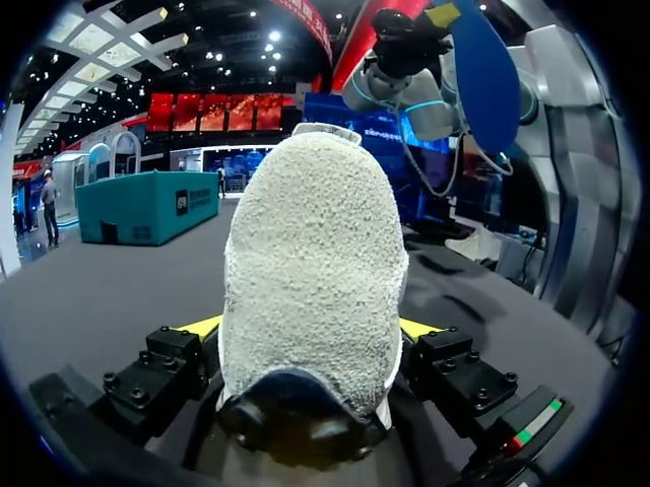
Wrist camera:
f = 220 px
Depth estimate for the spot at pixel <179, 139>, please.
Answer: The camera is 448.4 cm from the spot at pixel <179, 139>.
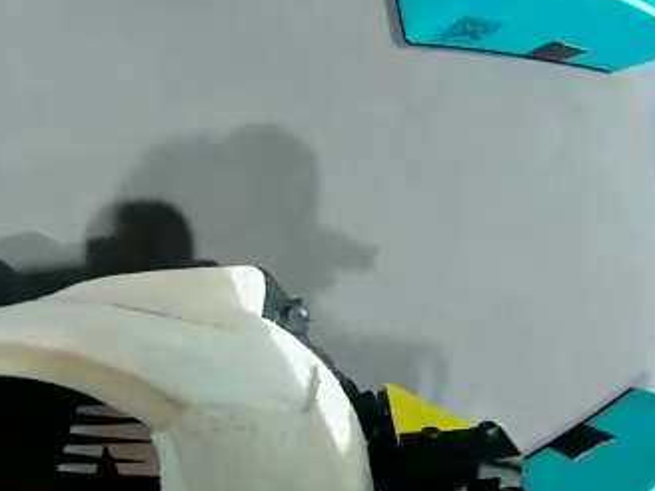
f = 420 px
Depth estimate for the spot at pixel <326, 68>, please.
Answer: The camera is 28.9 cm from the spot at pixel <326, 68>.
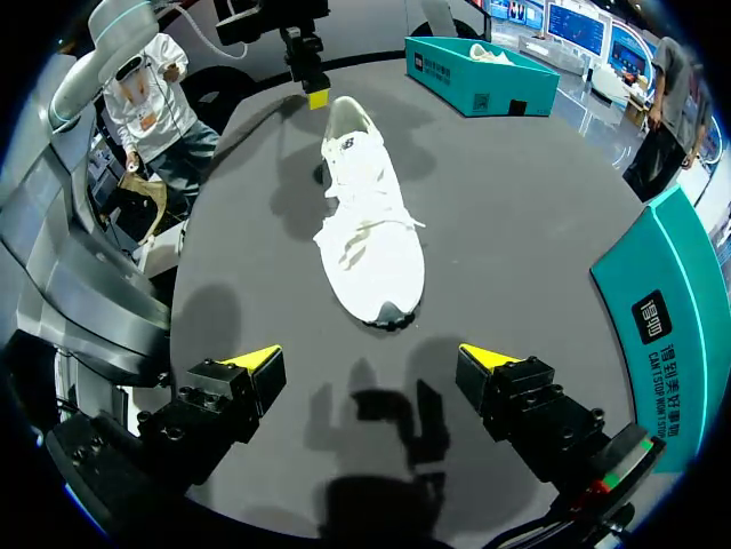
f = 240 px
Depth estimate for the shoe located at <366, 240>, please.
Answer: The camera is 21.3 cm from the shoe located at <366, 240>.
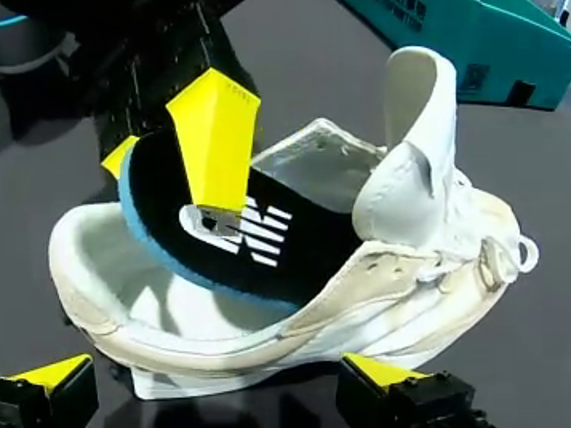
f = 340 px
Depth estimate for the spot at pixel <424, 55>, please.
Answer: The camera is 10.4 cm from the spot at pixel <424, 55>.
